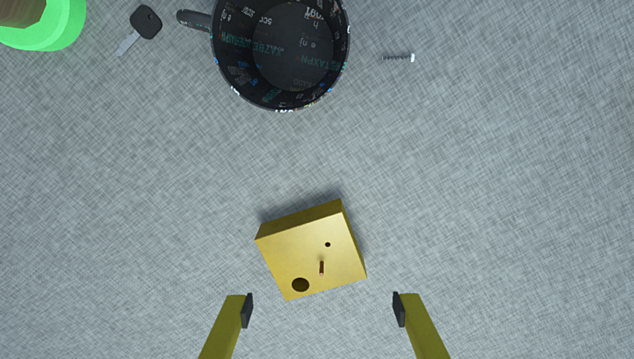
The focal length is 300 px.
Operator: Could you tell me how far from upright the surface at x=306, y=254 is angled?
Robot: about 90°
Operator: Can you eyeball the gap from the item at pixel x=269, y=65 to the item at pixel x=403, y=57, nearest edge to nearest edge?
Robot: about 40 mm
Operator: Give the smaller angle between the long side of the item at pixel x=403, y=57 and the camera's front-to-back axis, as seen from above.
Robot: about 84°
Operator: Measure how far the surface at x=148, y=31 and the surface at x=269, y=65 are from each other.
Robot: about 104 mm
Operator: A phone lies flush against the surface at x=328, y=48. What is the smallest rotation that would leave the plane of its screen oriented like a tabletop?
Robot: about 0°
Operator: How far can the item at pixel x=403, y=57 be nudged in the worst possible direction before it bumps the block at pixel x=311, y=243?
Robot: about 133 mm
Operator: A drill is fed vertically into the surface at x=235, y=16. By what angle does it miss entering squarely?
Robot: about 84°
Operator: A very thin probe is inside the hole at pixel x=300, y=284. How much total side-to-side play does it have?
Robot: about 18 mm
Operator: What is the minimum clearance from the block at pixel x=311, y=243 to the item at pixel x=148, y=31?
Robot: about 196 mm
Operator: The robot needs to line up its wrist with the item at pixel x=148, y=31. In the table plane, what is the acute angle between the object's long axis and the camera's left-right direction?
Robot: about 39°
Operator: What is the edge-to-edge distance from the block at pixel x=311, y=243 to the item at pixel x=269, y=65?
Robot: about 106 mm
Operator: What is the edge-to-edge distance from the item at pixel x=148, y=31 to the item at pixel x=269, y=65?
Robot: about 47 mm
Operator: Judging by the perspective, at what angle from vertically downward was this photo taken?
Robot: about 20°
